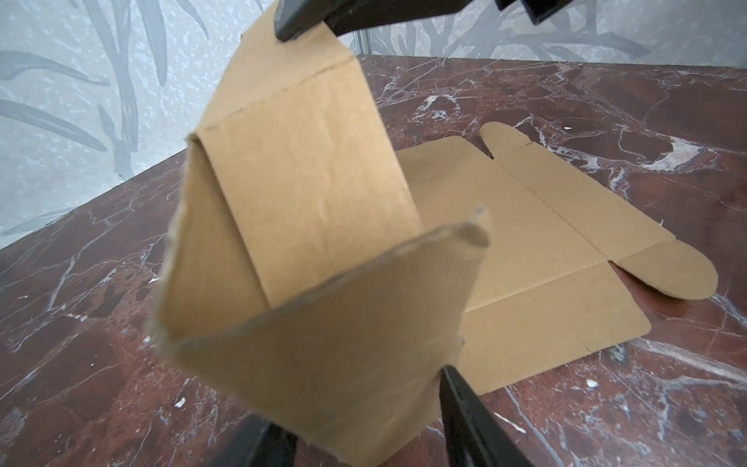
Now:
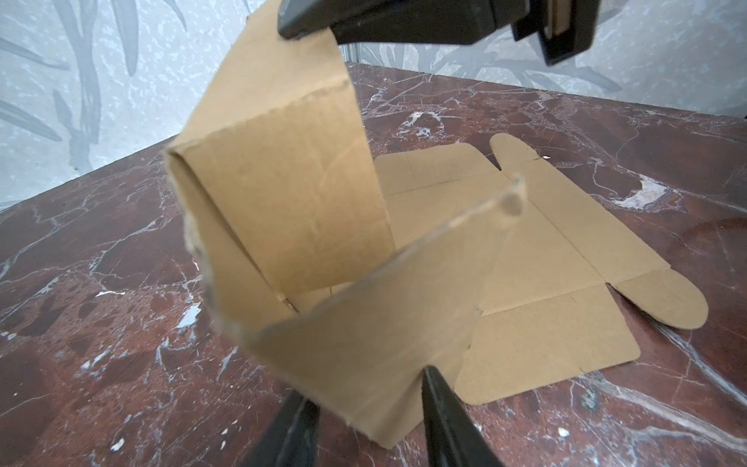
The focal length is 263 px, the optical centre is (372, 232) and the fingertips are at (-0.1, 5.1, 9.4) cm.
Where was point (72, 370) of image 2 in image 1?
[136, 343]
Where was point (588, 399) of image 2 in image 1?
[616, 353]
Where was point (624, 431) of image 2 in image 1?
[655, 381]
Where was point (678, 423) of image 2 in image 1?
[713, 373]
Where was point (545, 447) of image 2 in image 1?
[573, 397]
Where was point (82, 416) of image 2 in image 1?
[148, 380]
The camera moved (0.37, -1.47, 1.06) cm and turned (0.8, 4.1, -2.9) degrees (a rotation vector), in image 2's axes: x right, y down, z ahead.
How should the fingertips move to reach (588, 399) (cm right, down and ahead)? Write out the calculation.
Same point in image 1: (616, 353)
Lens distortion: small
With the camera's turn undone = (616, 353) rotated by (-0.8, -4.1, 2.9) degrees = (579, 361)
Parallax in y = 361 − 399 = -38 px
Pixels from centre = 361 − 232 = 129 px
Depth = (focal length × move down − pixels from centre × move ahead) / parallax = (263 × (-1.47) − 129 × 1.06) / (-38) = (-386.61 − 136.74) / (-38) = -523.35 / (-38) = 13.8 cm
Right of the camera ≈ 11.4 cm
Down from the camera ≈ 8.2 cm
From the fingertips = (right, down, depth) − fingertips = (11.4, 8.2, 13.8) − (-0.1, 5.1, 9.4) = (11.5, 3.1, 4.4) cm
Between the fingers? no
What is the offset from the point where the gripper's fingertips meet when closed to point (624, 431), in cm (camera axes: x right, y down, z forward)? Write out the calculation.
Same point in image 1: (655, 381)
Lens distortion: small
With the camera's turn undone = (655, 381) rotated by (-0.8, -4.1, 2.9) degrees = (612, 388)
Parallax in y = 388 − 431 = -43 px
Pixels from centre = 388 − 232 = 156 px
Depth = (focal length × move down − pixels from centre × move ahead) / parallax = (263 × (-1.47) − 156 × 1.06) / (-43) = (-386.61 − 165.36) / (-43) = -551.97 / (-43) = 12.8 cm
Right of the camera ≈ 12.3 cm
Down from the camera ≈ 9.1 cm
From the fingertips = (right, down, depth) − fingertips = (12.3, 9.1, 12.8) − (-0.1, 5.1, 9.4) = (12.4, 4.0, 3.4) cm
Between the fingers? no
